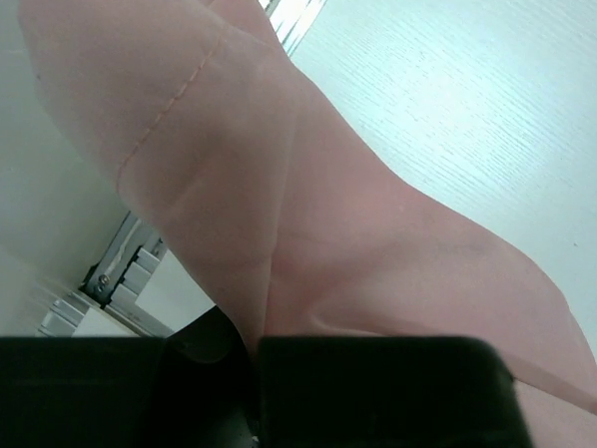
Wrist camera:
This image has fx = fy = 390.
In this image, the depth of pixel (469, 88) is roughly 33 centimetres.
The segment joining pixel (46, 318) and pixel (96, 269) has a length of 7 centimetres.
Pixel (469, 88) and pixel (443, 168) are 7 centimetres apart.
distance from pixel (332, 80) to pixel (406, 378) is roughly 34 centimetres
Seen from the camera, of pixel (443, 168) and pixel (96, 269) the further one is pixel (96, 269).
